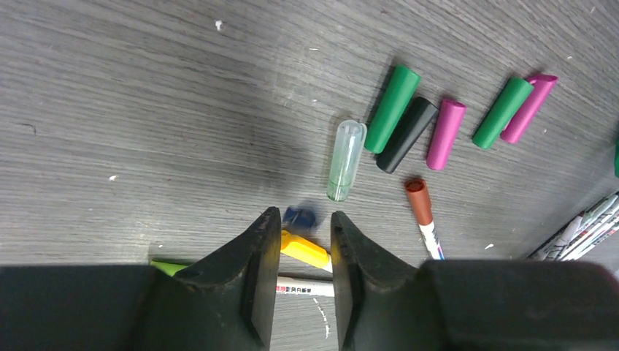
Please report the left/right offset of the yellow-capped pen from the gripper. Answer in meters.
0.003 metres left, more or less.

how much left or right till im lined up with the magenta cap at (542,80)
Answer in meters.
0.130 metres right.

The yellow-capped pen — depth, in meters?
Estimated at 0.179 metres.

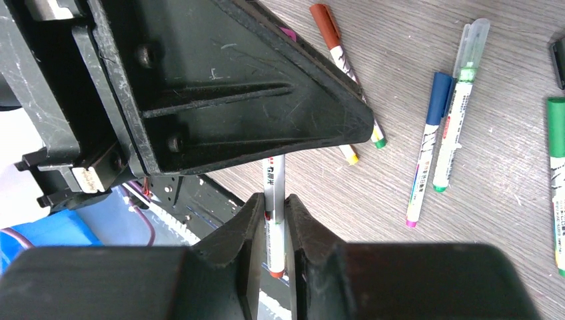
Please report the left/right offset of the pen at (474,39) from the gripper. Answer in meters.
0.146 metres right, more or less.

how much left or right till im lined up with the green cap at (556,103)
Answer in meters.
0.192 metres right.

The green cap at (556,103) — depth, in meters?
Estimated at 0.195 metres.

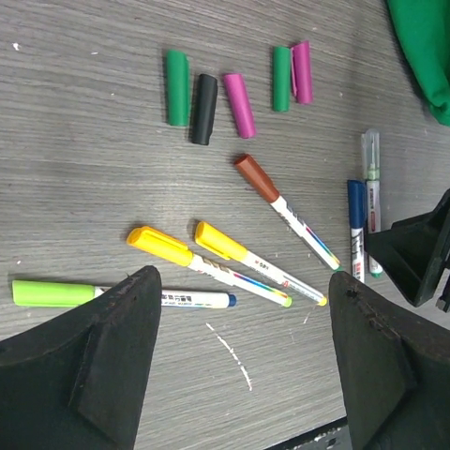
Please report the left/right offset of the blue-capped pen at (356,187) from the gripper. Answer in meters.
0.091 metres right, more or less.

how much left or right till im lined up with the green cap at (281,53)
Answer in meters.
0.023 metres right.

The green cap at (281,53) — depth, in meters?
Estimated at 0.268 metres.

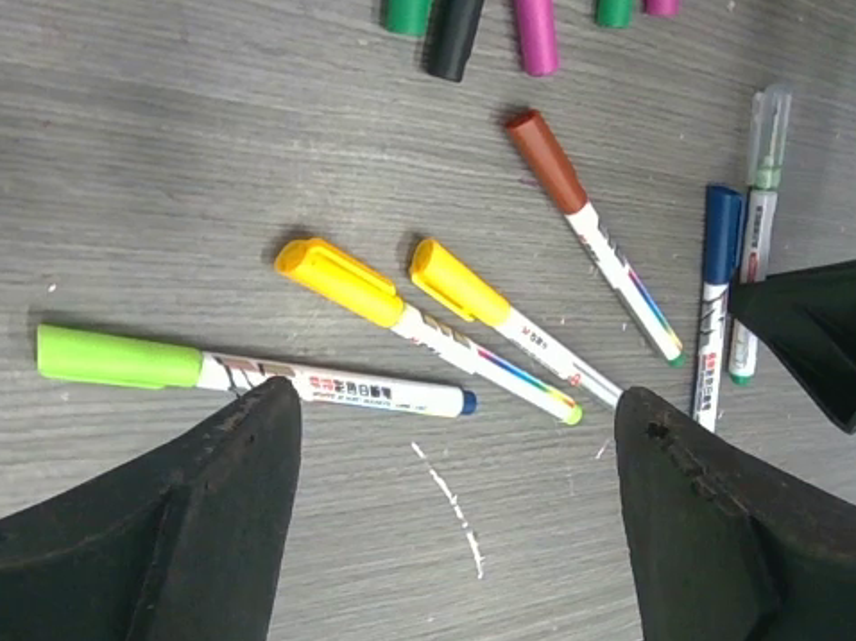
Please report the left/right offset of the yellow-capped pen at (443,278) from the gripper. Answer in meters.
0.005 metres left, more or less.

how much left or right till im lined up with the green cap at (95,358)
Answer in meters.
0.092 metres left.

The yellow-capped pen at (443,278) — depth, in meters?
Estimated at 0.247 metres.

